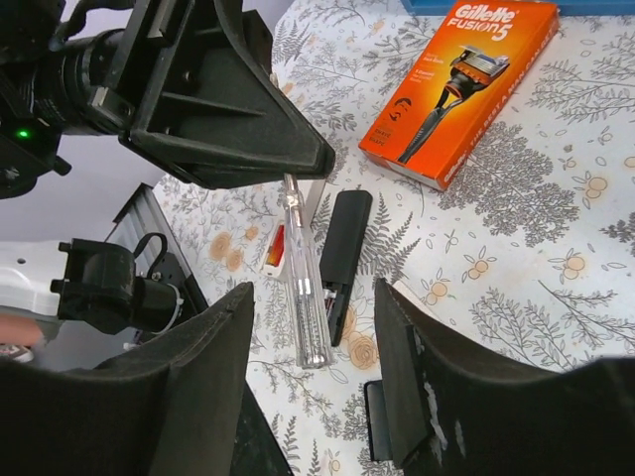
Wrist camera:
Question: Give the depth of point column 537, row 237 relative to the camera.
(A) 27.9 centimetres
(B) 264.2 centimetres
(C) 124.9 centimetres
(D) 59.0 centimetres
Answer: (A)

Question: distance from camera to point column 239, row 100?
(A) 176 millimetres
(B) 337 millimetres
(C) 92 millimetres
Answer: (A)

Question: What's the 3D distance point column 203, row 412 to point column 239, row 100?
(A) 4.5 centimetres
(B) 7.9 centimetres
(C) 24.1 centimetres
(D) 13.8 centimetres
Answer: (D)

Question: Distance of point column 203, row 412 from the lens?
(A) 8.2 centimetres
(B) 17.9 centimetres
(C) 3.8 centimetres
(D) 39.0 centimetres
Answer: (A)

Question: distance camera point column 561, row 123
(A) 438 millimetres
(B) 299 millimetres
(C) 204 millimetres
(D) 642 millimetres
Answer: (B)

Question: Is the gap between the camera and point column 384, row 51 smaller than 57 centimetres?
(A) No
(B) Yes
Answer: (B)

